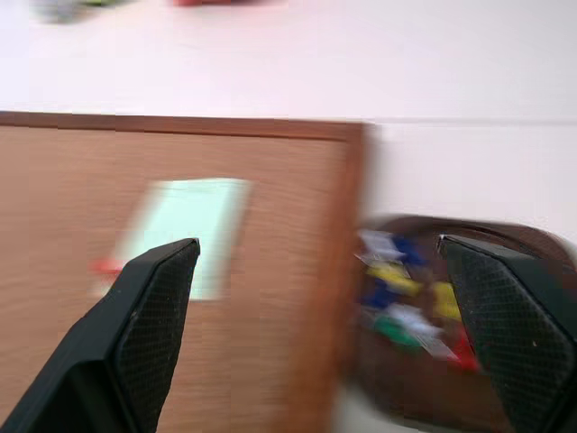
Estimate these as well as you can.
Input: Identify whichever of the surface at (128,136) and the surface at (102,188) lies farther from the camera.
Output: the surface at (128,136)
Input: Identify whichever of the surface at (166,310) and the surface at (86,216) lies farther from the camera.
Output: the surface at (86,216)
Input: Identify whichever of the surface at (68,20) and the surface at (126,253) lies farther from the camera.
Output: the surface at (68,20)
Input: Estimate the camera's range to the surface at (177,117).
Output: ~9.7 inches
